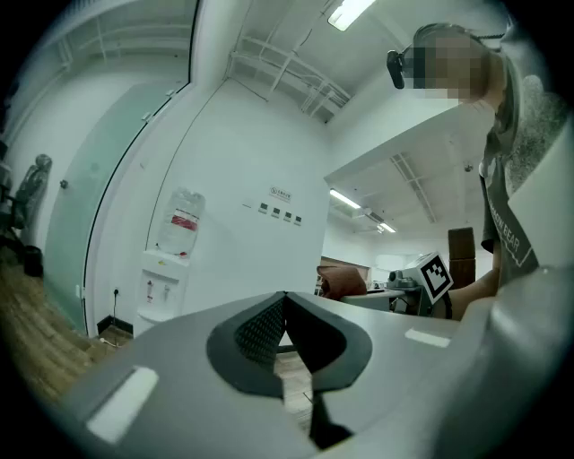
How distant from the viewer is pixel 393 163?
2.27 meters

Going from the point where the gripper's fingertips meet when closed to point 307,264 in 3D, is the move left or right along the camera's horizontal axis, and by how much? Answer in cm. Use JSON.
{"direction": "right", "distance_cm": 20.7}

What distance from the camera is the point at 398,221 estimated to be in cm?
435.3

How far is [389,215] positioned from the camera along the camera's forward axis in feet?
13.76

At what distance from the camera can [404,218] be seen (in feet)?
13.17

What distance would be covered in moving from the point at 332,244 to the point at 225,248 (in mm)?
4073

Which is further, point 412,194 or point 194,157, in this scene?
point 412,194

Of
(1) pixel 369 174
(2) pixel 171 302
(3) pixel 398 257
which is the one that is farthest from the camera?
(3) pixel 398 257

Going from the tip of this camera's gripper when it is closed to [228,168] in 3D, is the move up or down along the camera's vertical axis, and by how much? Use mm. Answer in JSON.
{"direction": "up", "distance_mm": 596}

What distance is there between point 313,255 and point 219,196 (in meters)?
1.10

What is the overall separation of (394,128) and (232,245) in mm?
1784

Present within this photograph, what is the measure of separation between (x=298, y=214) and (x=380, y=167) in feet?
8.34

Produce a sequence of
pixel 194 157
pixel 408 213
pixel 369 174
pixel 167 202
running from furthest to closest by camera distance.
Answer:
1. pixel 408 213
2. pixel 369 174
3. pixel 194 157
4. pixel 167 202

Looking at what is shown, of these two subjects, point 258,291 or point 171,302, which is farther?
point 258,291

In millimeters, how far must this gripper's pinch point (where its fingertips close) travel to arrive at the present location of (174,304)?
970

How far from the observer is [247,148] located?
123.6cm

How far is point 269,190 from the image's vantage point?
1296 millimetres

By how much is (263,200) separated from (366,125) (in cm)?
142.8

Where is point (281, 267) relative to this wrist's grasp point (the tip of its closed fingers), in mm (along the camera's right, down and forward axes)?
(-62, 334, 1154)

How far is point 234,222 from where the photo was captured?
1.11m

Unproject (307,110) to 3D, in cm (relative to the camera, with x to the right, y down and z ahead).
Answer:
(31.5, -180.9, 170.9)

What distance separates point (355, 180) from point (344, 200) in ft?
1.95

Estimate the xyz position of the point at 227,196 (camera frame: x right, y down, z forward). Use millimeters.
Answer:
(-516, -265, 1108)

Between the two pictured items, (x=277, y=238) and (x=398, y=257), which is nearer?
(x=277, y=238)

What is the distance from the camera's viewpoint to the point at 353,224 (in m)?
5.02

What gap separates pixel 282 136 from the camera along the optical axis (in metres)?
1.45

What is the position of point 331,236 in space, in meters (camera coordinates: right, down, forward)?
(1.538, 0.313, 4.547)
